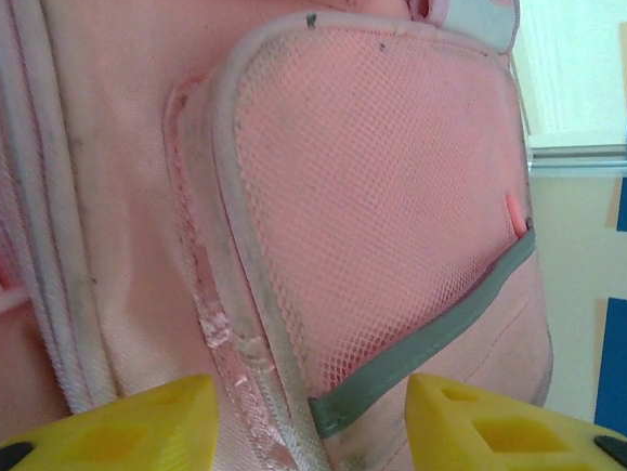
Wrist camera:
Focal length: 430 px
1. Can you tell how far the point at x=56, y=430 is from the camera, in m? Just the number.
0.067
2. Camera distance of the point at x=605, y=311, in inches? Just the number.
25.3
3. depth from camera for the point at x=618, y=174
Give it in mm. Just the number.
710
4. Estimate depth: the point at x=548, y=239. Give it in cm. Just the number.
72.4
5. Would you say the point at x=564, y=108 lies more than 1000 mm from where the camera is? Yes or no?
no
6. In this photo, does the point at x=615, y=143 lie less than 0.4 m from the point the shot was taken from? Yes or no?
no
